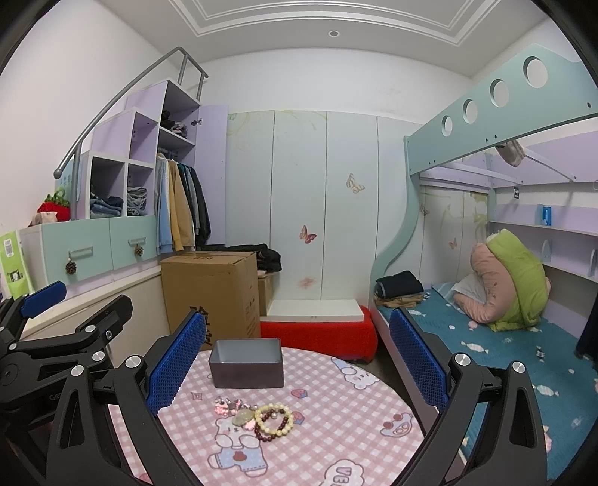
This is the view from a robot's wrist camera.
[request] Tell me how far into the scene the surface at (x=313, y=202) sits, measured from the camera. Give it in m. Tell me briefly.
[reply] Maybe 1.67 meters.
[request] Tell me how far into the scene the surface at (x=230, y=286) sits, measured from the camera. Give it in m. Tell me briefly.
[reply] Maybe 1.02 meters.
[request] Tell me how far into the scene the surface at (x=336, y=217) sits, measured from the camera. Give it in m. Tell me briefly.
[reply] Maybe 1.68 meters.
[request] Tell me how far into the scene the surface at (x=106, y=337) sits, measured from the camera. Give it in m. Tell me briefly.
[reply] Maybe 0.09 meters.
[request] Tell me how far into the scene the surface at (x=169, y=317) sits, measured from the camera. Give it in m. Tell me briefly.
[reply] Maybe 1.09 meters.
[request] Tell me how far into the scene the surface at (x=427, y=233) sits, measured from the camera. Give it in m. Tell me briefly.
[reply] Maybe 1.62 meters.
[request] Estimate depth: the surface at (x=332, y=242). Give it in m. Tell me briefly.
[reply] 1.71 meters, roughly.
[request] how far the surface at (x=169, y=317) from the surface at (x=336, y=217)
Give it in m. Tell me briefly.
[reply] I get 1.30 meters.
